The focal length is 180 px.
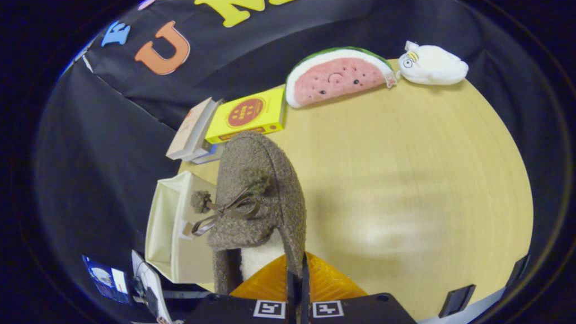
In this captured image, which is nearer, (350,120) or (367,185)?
(367,185)

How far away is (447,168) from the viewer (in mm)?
239

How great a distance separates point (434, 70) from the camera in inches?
10.03

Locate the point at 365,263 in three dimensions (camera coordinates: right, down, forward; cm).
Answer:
(12.3, 18.9, 22.8)

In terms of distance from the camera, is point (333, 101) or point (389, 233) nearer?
point (389, 233)

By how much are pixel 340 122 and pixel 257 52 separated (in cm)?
51.1

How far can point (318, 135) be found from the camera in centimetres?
42.8

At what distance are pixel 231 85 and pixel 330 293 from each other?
2.977ft

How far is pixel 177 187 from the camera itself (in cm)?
42.1

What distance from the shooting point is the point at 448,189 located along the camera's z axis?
0.220 meters

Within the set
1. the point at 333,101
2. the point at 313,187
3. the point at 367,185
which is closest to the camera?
the point at 367,185

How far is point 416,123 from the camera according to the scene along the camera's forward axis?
12.54 inches

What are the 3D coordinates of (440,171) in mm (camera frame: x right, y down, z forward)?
(281, 14, 244)

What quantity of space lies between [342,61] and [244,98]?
0.362 meters

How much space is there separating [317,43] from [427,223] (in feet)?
2.385

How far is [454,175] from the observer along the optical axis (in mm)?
224

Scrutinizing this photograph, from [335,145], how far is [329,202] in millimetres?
150

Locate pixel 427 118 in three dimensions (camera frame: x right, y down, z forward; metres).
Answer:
(0.312, -0.122, 0.309)

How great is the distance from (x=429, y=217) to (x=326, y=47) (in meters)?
0.705

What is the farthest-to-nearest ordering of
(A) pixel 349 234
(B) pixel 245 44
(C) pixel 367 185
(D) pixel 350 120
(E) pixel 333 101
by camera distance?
(B) pixel 245 44 > (E) pixel 333 101 > (D) pixel 350 120 > (C) pixel 367 185 > (A) pixel 349 234

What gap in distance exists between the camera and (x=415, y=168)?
275mm

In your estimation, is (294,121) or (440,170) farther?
(294,121)

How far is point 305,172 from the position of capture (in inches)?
15.25
